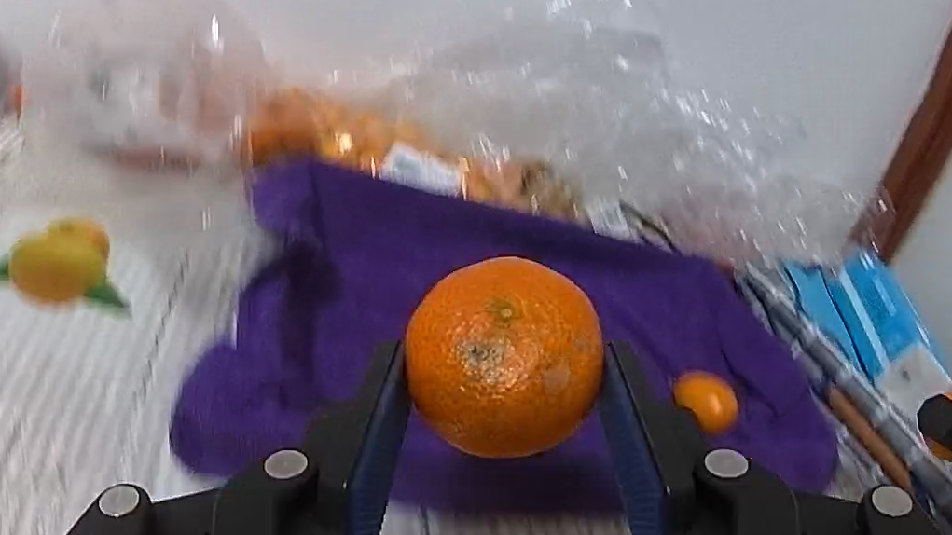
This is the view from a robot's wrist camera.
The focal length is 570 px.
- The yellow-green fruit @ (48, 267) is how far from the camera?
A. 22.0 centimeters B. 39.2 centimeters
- A. 22.0 centimeters
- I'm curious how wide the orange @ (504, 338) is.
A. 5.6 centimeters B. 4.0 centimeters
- B. 4.0 centimeters
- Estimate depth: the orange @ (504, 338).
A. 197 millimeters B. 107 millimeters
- B. 107 millimeters
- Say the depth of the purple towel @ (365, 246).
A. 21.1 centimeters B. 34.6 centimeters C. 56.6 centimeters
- B. 34.6 centimeters
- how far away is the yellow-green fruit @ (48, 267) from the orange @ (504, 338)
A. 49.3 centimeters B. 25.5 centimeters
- B. 25.5 centimeters
